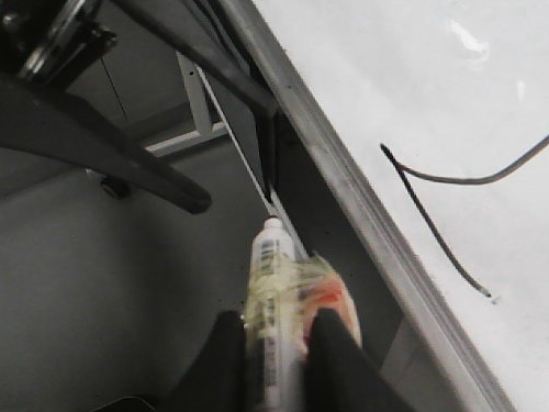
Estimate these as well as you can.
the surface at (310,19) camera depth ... 0.316 m.
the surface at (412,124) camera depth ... 0.261 m.
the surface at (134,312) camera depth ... 1.256 m.
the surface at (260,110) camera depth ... 0.170 m.
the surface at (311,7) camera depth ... 0.316 m.
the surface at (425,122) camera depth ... 0.256 m.
